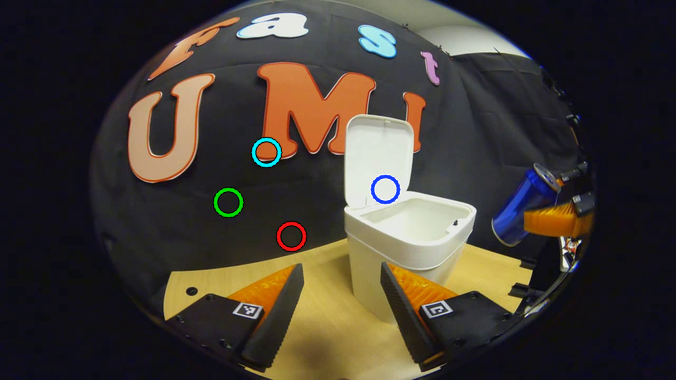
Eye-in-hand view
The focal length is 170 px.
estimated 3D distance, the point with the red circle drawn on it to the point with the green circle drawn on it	8.5 inches
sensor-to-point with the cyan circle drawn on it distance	14.1 inches
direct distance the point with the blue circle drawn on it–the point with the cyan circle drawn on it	11.0 inches
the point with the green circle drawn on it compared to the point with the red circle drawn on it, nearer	the point with the green circle drawn on it
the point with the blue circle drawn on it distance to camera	13.3 inches
